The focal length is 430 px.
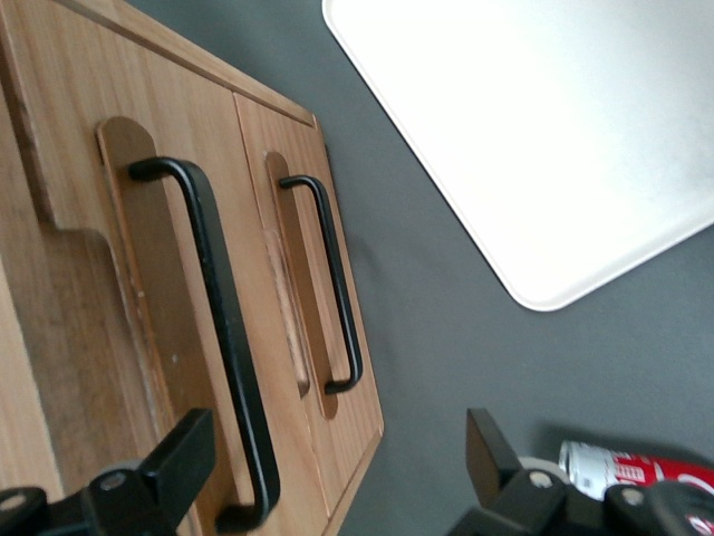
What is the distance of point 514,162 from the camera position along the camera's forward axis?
39.4cm

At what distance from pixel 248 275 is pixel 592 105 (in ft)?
1.071

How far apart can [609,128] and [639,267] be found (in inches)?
4.89

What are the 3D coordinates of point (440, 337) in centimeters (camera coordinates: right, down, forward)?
(7.9, 7.0, 43.5)

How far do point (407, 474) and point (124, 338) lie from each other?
38.2 cm

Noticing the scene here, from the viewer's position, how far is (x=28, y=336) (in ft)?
0.437

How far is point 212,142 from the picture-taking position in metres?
0.253

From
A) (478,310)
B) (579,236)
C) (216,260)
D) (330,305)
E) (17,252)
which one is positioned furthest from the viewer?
(478,310)

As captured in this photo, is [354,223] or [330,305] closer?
[330,305]

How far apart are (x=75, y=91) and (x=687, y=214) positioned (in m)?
0.436

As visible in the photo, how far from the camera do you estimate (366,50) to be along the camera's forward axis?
417 millimetres

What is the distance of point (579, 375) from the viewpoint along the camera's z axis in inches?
15.82

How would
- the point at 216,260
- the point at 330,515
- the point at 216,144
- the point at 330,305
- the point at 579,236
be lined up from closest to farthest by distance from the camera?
the point at 216,260, the point at 216,144, the point at 330,515, the point at 330,305, the point at 579,236

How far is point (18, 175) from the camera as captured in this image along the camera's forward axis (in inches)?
5.54

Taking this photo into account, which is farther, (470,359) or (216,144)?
(470,359)

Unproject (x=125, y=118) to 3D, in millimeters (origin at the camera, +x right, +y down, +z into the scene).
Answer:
(-104, -66, 188)

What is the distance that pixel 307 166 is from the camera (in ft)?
1.258

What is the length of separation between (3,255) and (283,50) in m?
0.382

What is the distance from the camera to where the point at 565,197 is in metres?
0.386

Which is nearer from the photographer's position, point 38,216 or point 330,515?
point 38,216

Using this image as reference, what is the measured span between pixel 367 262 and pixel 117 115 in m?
0.290

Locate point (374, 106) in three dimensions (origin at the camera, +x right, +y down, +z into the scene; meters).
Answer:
(0.012, -0.160, 0.424)

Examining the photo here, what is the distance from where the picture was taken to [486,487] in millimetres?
110
